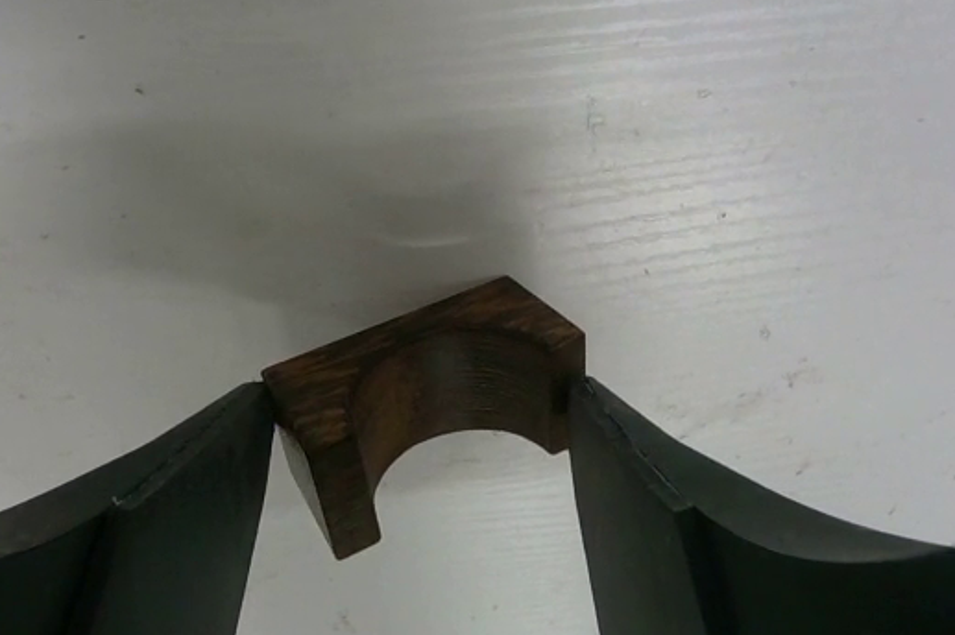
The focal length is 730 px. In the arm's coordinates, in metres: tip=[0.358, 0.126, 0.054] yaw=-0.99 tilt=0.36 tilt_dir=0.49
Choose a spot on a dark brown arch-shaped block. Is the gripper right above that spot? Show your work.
Dark brown arch-shaped block: at (481, 360)
Going straight down, the gripper lands at: (419, 389)
Offset right in the image ≈ 0.013 m
Offset up in the image ≈ 0.005 m
Image right, in the arm's axes = (cos(yaw), sin(yaw)) = (cos(-0.99), sin(-0.99)) = (0.549, -0.836)
Image up, in the arm's axes = (-sin(yaw), cos(yaw)) = (0.836, 0.549)
Move = offset right * image right + offset up * image up = 0.013 * (0.549, -0.836) + 0.005 * (0.836, 0.549) = (0.011, -0.008) m
Target = tip + move = (0.358, 0.126) + (0.011, -0.008) = (0.369, 0.118) m
Length of the move = sqrt(0.011^2 + (-0.008)^2) = 0.014 m
Lined up (within 0.02 m)? 0.014 < 0.02, so yes
